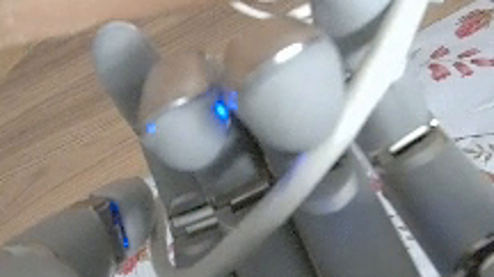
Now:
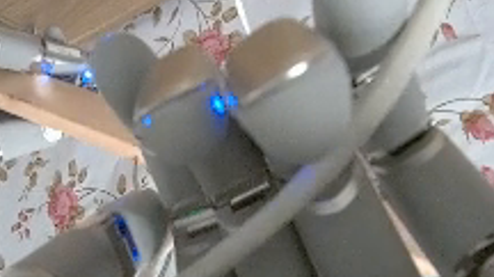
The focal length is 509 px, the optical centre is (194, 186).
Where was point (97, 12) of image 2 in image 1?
[20, 220]
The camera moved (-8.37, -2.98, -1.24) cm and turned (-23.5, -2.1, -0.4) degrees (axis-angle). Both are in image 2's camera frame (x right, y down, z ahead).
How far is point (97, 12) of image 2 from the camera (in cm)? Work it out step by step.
In image 1: (20, 220)
Lens distortion: small, but non-square pixels can throw off triangulation
Estimated depth: about 67.5 cm
